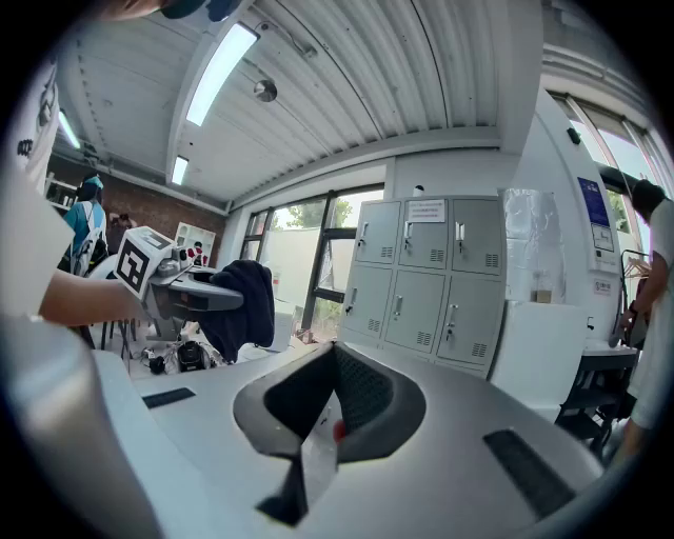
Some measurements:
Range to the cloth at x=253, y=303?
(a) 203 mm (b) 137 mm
a
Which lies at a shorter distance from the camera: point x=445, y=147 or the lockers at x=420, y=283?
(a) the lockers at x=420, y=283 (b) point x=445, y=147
a
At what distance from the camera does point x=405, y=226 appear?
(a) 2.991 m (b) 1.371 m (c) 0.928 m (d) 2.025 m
c
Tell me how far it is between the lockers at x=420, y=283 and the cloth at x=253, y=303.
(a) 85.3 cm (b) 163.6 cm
a
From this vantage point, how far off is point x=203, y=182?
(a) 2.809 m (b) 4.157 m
a
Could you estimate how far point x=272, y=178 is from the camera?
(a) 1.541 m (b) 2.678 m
b
